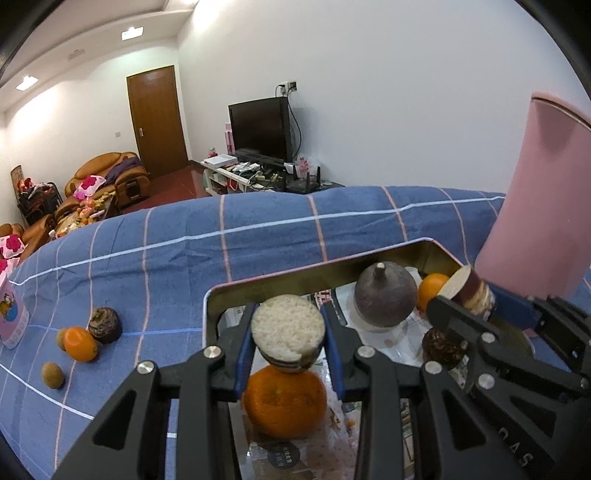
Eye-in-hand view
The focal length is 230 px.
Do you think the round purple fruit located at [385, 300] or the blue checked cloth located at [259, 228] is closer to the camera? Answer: the round purple fruit
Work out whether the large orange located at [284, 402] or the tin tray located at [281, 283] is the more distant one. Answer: the tin tray
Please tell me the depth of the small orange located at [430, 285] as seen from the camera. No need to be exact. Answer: roughly 157 millimeters
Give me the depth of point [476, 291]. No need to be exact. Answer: roughly 91 millimeters
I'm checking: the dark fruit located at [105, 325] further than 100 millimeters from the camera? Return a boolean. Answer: true
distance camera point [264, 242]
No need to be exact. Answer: roughly 205 millimeters
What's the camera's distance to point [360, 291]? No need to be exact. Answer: roughly 158 millimeters
